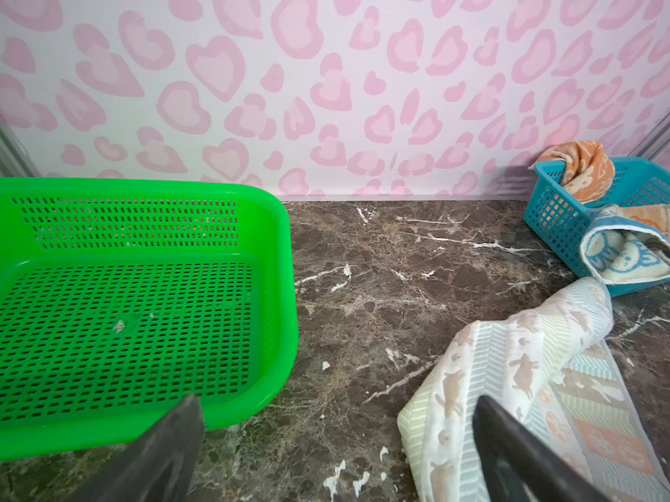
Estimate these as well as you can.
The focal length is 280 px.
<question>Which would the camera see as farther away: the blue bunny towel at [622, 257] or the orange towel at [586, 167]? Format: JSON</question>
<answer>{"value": "orange towel"}</answer>
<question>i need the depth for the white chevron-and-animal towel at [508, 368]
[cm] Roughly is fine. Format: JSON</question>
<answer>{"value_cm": 29}</answer>
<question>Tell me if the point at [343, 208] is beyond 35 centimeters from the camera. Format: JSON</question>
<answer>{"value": true}</answer>
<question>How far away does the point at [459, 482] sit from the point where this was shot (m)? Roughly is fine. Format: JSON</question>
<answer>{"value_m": 0.25}</answer>
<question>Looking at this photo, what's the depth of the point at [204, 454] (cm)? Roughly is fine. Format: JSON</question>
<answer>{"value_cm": 27}</answer>
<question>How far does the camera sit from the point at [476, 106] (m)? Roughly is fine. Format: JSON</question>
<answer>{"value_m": 0.50}</answer>
